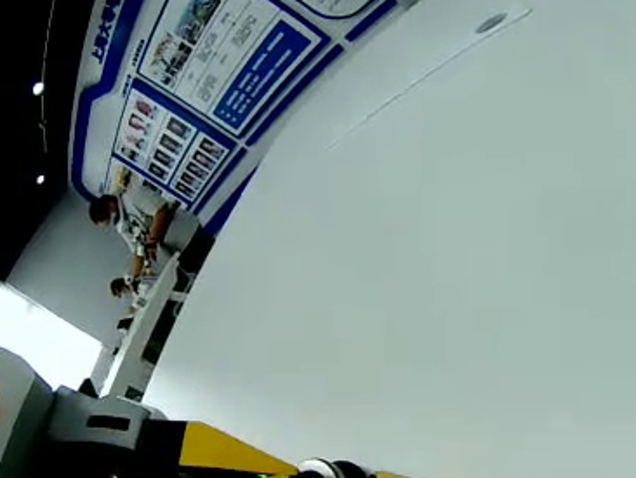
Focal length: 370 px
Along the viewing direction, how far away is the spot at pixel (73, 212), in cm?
Depth: 413.5 centimeters.
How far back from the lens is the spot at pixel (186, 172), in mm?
The depth is 3341 millimeters.
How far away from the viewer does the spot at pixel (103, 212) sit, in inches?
87.3 inches.
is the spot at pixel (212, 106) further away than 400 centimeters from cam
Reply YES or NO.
NO
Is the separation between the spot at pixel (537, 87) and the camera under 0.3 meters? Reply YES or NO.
YES
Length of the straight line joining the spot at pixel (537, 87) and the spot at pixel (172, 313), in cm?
Around 219.4 centimeters.
